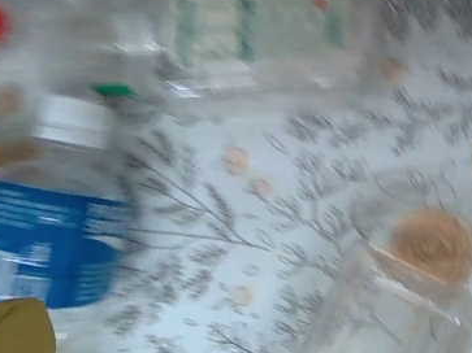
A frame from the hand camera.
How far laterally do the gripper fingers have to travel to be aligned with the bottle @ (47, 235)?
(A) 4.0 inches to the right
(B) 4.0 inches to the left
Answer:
B
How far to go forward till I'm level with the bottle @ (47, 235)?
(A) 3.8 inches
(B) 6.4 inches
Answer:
A
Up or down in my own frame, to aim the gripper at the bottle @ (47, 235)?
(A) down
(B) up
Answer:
A
